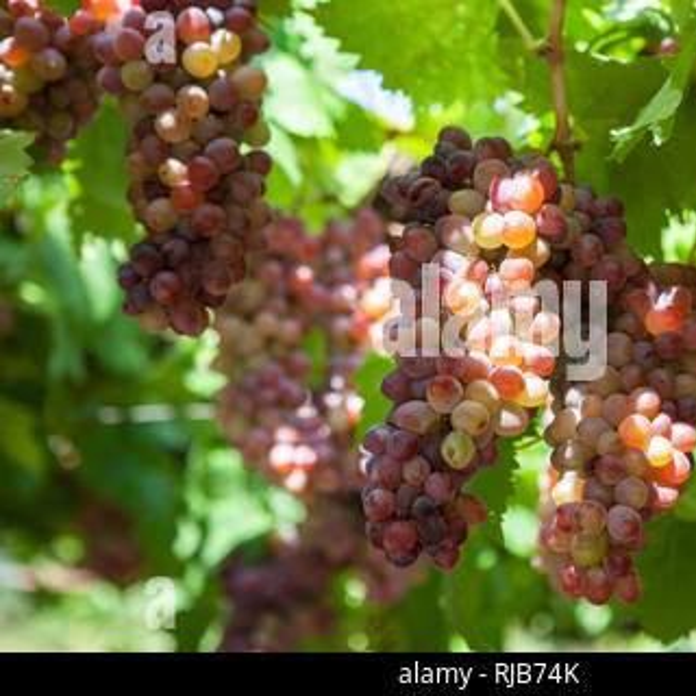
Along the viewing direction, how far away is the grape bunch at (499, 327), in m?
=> Approximately 0.873 m.
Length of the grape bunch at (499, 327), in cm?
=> Approximately 22.7 cm.
